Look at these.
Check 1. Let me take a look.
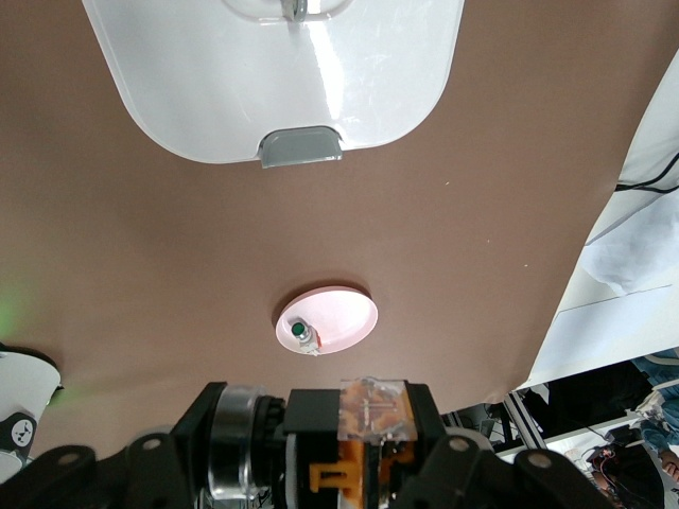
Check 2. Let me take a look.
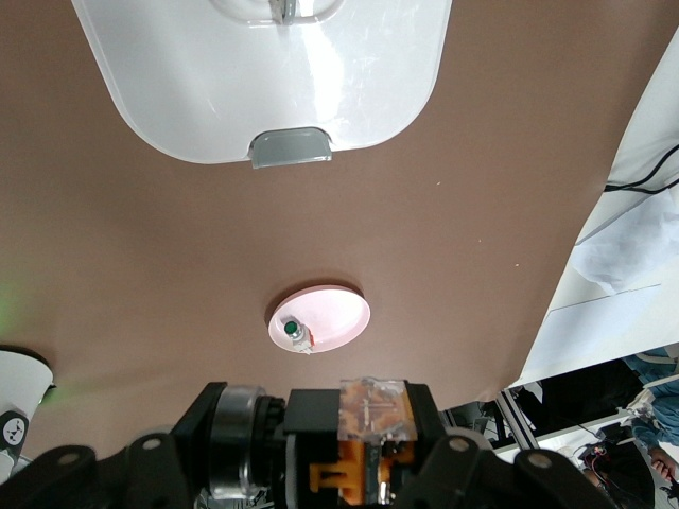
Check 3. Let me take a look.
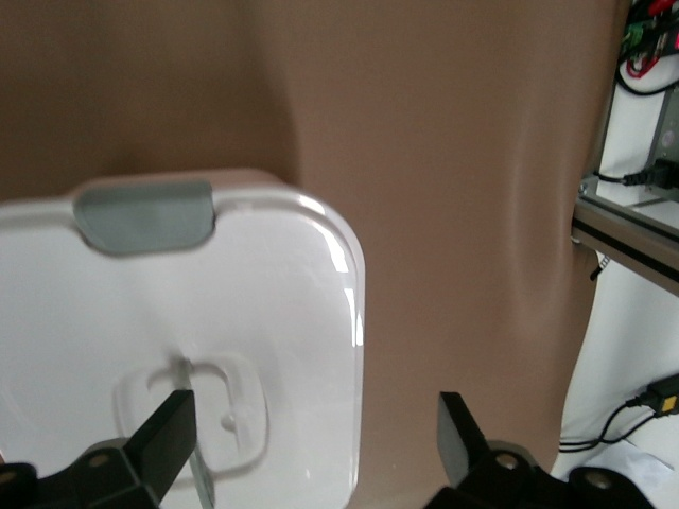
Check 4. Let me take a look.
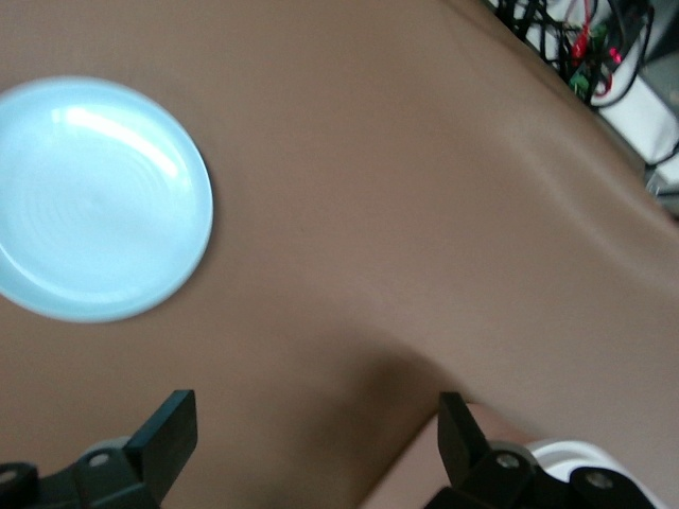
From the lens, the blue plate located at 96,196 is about 33.1 cm away.
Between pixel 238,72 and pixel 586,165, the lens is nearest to pixel 238,72.
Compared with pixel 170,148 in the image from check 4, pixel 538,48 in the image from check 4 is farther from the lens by 10.5 cm.
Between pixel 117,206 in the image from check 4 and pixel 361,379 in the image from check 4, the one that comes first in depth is pixel 117,206 in the image from check 4.
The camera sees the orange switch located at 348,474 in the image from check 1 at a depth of 11.6 cm.
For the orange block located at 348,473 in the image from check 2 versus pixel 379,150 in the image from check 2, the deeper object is pixel 379,150 in the image from check 2.
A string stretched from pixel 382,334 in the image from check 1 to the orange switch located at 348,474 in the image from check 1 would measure 72.5 cm.
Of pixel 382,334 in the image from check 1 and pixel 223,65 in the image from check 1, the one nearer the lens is pixel 223,65 in the image from check 1.
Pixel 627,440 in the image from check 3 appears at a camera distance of 75.8 cm.
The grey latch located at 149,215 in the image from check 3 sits 20.5 cm from the camera.
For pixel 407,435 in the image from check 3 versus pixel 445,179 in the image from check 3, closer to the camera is pixel 445,179 in the image from check 3.
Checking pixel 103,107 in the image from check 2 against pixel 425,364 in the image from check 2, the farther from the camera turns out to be pixel 425,364 in the image from check 2.
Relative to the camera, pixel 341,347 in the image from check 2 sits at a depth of 84.3 cm.
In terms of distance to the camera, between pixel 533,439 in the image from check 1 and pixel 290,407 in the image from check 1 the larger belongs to pixel 533,439 in the image from check 1.
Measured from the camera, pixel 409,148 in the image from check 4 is 39.9 cm away.
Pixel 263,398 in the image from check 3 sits 28.6 cm from the camera.
